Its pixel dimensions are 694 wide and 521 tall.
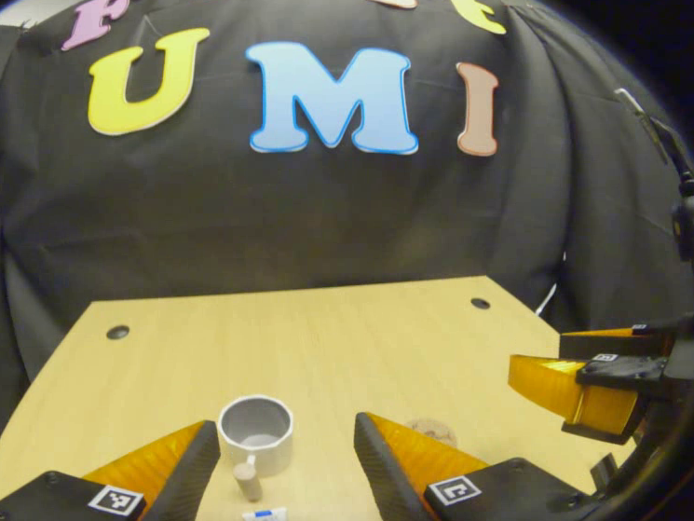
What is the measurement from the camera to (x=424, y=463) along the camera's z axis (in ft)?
0.285

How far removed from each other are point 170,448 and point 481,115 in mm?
1001

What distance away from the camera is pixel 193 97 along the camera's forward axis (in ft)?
1.813

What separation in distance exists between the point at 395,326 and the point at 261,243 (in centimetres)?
42.2

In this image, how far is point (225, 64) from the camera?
1.759ft

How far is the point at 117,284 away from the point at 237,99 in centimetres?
69.9

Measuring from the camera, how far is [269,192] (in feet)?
2.339

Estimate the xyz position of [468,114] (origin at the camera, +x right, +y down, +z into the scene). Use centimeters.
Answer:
(38.2, -48.0, 71.6)

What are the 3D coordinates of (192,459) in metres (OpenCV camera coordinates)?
(-0.056, 0.091, 0.080)

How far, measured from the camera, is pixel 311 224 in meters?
0.777

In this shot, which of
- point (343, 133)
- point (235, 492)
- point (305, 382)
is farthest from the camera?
point (343, 133)

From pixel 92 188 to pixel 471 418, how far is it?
105.0cm

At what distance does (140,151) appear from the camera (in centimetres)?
56.6

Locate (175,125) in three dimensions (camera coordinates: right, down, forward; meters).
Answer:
(-0.394, -0.397, 0.570)

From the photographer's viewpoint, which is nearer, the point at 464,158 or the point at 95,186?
the point at 95,186

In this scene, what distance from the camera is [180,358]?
469mm

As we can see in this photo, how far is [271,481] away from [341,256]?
0.667 m

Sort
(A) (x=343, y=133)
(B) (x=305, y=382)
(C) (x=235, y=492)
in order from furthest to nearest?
(A) (x=343, y=133) > (B) (x=305, y=382) > (C) (x=235, y=492)

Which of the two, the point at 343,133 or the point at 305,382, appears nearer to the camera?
the point at 305,382

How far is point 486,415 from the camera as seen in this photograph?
40.8cm

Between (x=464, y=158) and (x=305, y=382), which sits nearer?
(x=305, y=382)

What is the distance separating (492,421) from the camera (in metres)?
0.392

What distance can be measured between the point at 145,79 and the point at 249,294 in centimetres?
74.0
